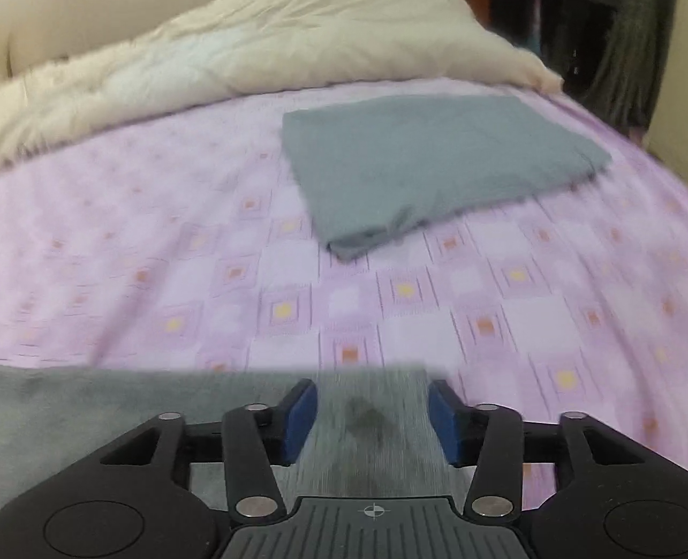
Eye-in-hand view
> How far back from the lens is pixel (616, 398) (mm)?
around 169mm
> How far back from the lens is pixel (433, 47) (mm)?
around 518mm
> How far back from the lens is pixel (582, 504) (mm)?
around 48mm
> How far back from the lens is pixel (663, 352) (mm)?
around 183mm
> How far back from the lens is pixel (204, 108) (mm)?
around 552mm
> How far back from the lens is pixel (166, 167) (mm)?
around 409mm
